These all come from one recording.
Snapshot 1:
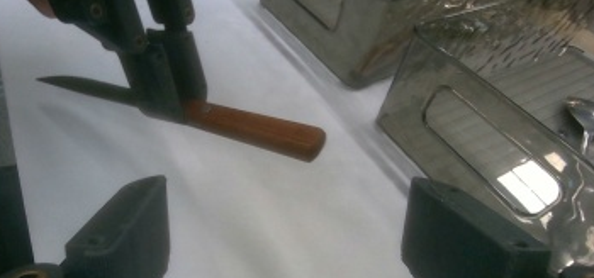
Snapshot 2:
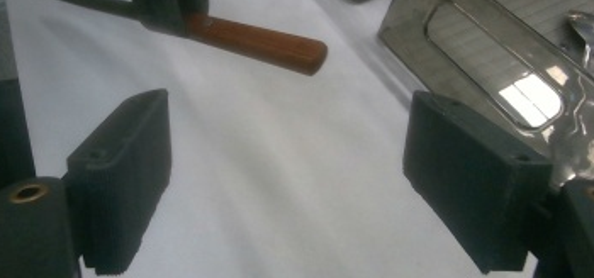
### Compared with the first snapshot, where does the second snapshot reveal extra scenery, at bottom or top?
bottom

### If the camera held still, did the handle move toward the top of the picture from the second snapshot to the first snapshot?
no

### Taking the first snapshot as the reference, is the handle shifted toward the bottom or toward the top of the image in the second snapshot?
toward the top

